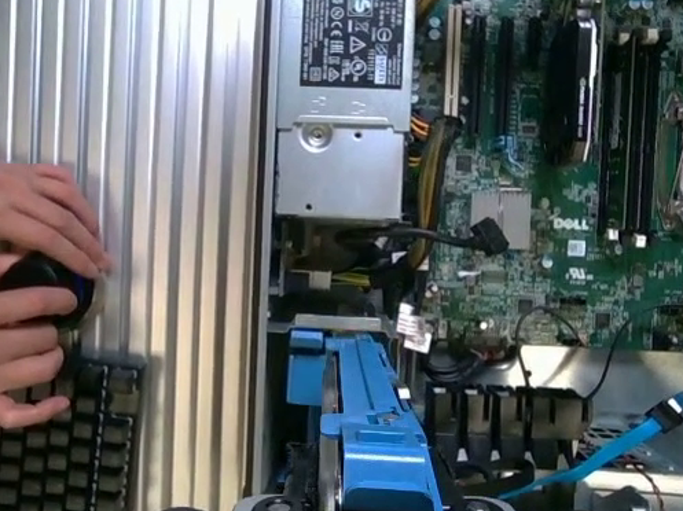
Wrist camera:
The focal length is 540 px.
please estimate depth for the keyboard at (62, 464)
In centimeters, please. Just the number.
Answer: 40.8
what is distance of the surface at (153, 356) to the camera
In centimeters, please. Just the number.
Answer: 44.3
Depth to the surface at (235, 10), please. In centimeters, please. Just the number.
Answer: 43.7
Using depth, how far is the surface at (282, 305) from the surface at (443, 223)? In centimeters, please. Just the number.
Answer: 16.5
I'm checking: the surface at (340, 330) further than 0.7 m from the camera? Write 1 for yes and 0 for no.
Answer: 0
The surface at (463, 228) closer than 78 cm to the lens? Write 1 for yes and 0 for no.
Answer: 1
